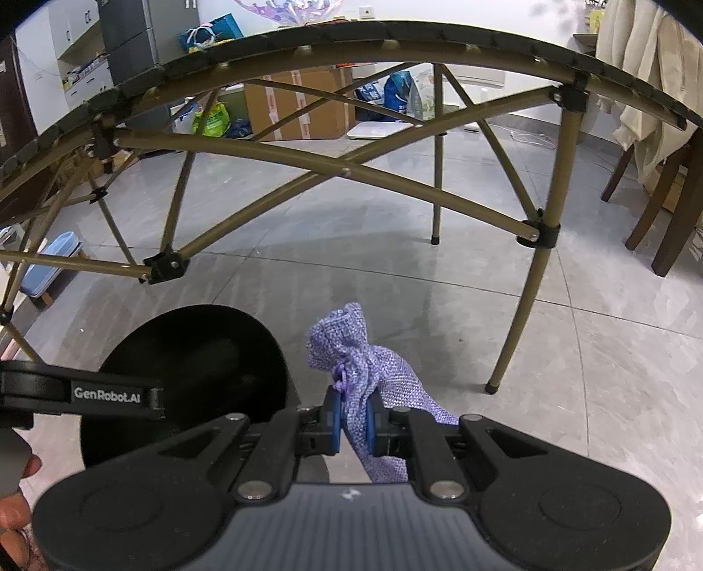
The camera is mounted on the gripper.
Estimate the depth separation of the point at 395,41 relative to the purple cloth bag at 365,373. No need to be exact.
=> roughly 3 cm
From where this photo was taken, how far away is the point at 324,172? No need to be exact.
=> roughly 24 cm
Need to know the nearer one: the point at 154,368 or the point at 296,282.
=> the point at 154,368
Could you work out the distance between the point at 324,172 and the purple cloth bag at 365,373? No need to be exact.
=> roughly 17 cm
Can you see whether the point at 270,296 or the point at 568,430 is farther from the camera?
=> the point at 270,296
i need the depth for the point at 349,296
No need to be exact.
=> roughly 69 cm
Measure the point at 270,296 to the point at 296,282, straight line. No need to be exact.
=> roughly 7 cm
